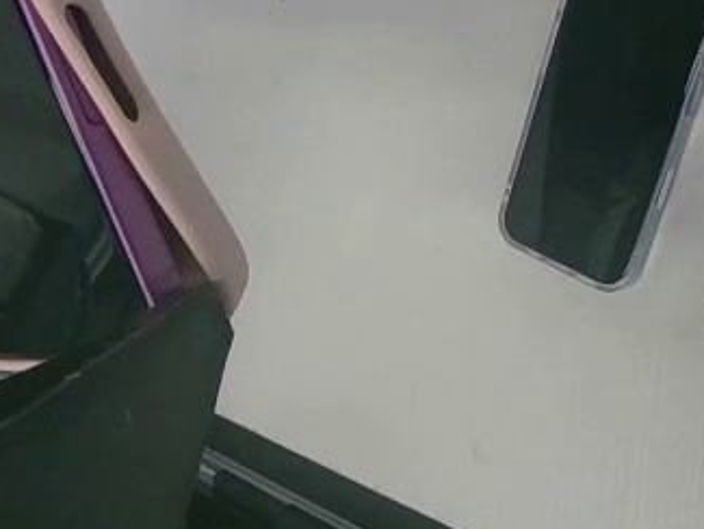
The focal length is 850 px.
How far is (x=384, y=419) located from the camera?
472 millimetres

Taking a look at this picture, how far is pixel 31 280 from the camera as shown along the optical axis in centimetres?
16.3

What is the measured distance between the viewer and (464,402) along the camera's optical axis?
0.432 metres

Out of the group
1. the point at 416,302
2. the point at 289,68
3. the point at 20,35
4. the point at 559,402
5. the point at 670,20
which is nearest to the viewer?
the point at 20,35

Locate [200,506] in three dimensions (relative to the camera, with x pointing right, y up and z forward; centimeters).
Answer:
(-9.7, -15.7, 58.5)

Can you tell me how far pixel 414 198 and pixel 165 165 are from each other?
1.021 ft

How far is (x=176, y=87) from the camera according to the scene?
1.926ft

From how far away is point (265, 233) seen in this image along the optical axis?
532 mm

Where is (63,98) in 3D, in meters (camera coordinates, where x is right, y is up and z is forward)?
(-0.043, 0.025, 0.133)

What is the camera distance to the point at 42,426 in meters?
0.096

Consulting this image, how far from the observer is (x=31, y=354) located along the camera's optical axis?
171 mm

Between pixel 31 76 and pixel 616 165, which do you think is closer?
pixel 31 76

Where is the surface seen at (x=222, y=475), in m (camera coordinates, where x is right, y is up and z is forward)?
(-0.081, -0.135, 0.574)

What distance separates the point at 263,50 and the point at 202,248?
39.8 cm

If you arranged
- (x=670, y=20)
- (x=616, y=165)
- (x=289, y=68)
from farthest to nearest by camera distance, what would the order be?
(x=289, y=68) > (x=616, y=165) > (x=670, y=20)

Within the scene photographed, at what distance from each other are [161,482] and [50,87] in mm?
62

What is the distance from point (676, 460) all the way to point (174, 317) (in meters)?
0.286

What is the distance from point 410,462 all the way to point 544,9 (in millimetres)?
245

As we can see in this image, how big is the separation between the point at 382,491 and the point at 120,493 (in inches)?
14.86

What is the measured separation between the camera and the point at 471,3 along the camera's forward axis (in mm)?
410

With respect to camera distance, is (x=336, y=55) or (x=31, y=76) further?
(x=336, y=55)

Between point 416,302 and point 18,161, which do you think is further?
point 416,302

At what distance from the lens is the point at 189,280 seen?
0.485 feet
